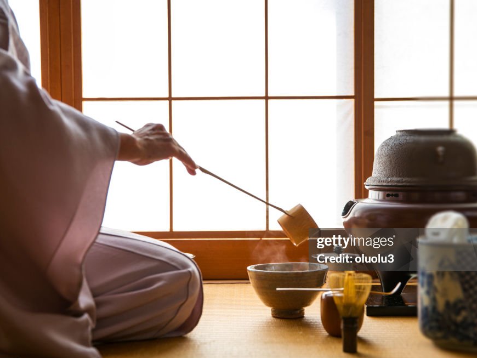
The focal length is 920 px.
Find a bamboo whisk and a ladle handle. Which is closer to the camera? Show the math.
Bamboo whisk: at (350, 303), depth ≈ 142.1 cm
Ladle handle: at (225, 181), depth ≈ 166.6 cm
Comparison: 142.1 < 166.6
Closer: bamboo whisk
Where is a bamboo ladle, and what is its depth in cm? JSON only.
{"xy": [287, 220], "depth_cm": 179.3}
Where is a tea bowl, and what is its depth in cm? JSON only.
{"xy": [287, 279], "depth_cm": 162.7}
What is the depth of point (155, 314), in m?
1.482
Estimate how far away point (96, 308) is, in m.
1.447
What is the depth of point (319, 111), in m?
2.125
